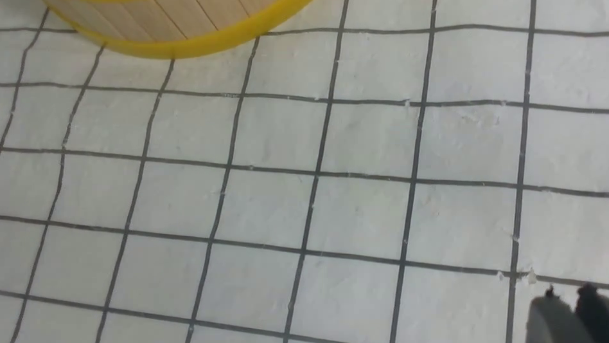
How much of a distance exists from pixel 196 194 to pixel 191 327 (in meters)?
0.068

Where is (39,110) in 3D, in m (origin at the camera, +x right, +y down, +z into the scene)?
(-0.156, -0.036, 0.358)

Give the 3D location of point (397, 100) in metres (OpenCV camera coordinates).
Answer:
(0.047, -0.035, 0.290)

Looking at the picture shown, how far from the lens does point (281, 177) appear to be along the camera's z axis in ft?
0.967

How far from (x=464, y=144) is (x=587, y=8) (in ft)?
0.293

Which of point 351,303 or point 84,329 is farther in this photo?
point 84,329

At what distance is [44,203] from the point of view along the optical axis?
1.093 feet

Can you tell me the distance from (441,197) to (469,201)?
1.3cm

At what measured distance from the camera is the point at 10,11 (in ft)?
1.300

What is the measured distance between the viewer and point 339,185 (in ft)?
0.931

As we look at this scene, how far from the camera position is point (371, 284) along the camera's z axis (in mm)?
261

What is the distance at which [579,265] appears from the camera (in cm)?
23.7

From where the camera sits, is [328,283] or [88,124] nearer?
[328,283]

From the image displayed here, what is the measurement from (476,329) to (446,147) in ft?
0.279

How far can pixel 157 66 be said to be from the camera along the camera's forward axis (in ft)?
1.129

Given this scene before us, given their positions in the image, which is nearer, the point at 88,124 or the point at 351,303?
the point at 351,303

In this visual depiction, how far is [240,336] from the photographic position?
272 mm

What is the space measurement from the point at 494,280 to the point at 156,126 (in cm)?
19.7

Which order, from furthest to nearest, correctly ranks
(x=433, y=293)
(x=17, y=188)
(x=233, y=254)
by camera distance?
(x=17, y=188)
(x=233, y=254)
(x=433, y=293)

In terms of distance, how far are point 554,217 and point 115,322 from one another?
21.5 centimetres

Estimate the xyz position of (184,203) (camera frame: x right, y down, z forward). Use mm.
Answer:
(-62, 16, 307)

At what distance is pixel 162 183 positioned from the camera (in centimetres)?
31.5

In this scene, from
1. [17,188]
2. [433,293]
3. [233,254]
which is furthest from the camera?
[17,188]
